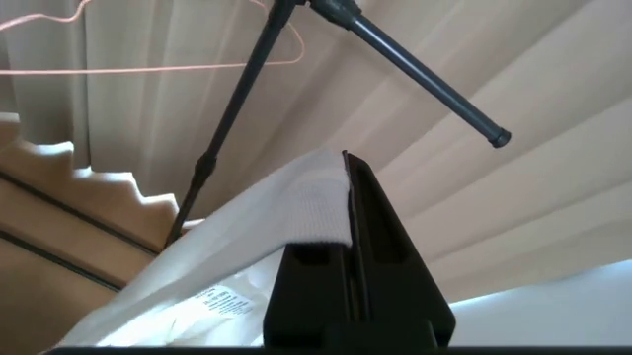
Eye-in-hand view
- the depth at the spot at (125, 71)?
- 87.2 cm
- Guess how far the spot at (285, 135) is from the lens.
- 89.9 cm
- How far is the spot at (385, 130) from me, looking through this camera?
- 74.7 cm
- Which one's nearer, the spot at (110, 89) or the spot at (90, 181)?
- the spot at (110, 89)
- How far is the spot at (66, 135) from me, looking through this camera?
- 122.0 cm
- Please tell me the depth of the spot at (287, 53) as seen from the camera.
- 69.5 cm
